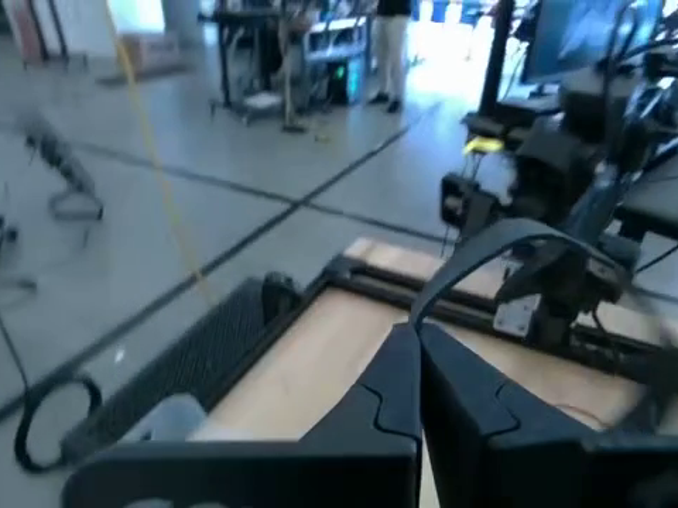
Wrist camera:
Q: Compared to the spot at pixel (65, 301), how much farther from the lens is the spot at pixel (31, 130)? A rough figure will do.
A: 48 cm
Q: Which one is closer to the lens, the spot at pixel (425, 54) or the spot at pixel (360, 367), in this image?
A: The spot at pixel (360, 367)
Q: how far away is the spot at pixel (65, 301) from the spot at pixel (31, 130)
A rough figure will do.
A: 110 cm
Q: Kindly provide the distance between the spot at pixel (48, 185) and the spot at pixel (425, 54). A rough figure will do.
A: 377 cm
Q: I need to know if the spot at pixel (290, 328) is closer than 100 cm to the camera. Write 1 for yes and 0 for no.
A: 1
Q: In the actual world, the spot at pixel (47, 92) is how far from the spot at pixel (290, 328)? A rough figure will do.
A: 554 cm
